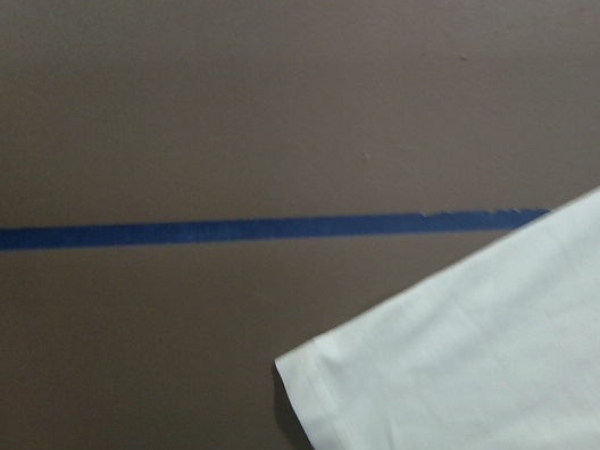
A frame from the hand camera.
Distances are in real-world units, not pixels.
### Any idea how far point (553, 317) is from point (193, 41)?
Best guess: 22.0 cm.

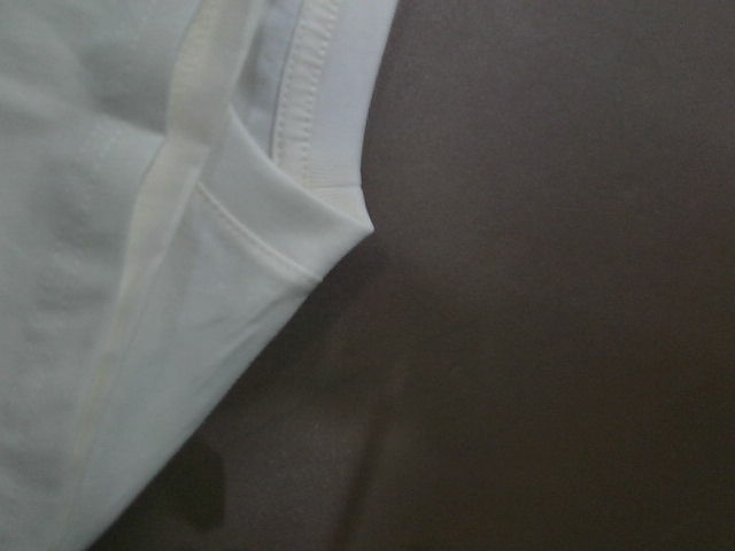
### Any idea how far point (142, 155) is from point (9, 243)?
Best guess: 4.5 cm.

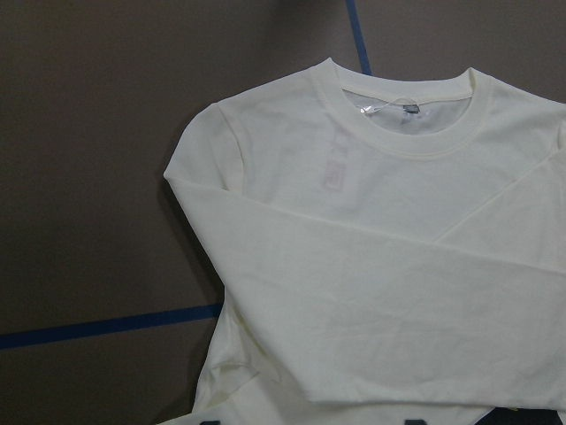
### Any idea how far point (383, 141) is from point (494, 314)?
Best guess: 19.0 cm.

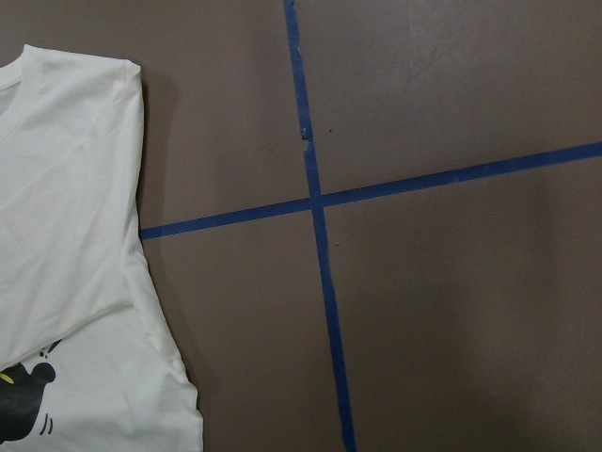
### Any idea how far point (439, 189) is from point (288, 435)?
Best guess: 23.3 cm.

